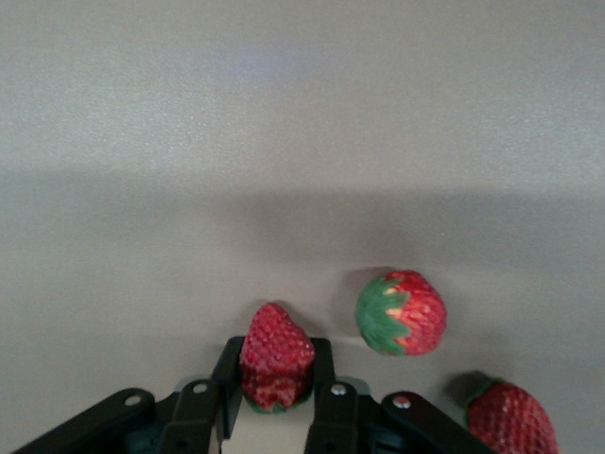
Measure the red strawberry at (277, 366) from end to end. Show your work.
True size ≈ 3.8 cm
Opposite edges: (277, 305), (277, 410)
Size in the image = 410 - 305 = 105 px
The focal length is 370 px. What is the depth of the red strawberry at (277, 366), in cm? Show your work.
Depth = focal length · true size / size in the image = 370 · 3.8 / 105 = 13.4 cm
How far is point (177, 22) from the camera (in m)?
0.14
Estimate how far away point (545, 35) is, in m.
0.13
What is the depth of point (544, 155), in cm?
13.7
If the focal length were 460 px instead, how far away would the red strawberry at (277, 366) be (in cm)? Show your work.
Depth = focal length · true size / size in the image = 460 · 3.8 / 105 = 16.6 cm
